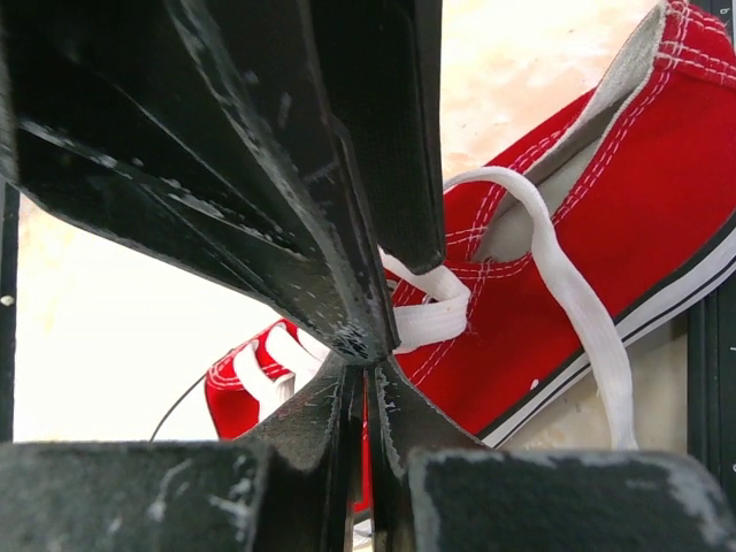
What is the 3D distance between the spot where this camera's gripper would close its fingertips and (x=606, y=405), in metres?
0.077

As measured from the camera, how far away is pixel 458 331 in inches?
5.21

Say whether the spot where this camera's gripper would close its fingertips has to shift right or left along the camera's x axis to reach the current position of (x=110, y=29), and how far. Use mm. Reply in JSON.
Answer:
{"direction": "left", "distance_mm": 35}

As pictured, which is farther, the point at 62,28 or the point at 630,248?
the point at 630,248

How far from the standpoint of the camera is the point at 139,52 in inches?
2.88

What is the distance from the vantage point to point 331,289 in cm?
9.7

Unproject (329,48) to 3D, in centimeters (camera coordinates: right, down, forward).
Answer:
(-0.7, -4.4, 9.7)

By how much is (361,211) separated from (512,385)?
89mm

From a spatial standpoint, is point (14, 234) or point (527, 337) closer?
point (527, 337)

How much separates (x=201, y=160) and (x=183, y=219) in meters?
0.019

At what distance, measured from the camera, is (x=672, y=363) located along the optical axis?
172 mm

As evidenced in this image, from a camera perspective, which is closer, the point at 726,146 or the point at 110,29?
the point at 110,29

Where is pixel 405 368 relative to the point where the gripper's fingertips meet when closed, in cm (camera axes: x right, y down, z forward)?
(1.3, 0.9, 1.5)

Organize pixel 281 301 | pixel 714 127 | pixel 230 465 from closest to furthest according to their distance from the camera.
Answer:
pixel 230 465
pixel 281 301
pixel 714 127

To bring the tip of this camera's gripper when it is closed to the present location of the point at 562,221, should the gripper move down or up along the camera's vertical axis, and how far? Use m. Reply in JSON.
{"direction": "up", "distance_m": 0.038}

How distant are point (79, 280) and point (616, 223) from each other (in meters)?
0.307

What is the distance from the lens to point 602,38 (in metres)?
0.240

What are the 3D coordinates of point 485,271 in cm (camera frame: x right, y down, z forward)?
(3.9, -0.1, 16.2)

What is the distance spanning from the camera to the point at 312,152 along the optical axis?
0.229 ft

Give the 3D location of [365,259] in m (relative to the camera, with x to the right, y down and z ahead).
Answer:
(0.000, -0.003, 0.090)

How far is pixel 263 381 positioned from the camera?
0.178 meters

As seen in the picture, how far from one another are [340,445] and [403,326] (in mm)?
51

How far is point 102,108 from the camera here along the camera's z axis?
0.081 metres

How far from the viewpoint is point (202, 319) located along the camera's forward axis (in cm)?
26.4

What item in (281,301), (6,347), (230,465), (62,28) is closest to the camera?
(230,465)

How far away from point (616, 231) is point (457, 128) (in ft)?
0.422

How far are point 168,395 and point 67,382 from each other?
7.6 cm
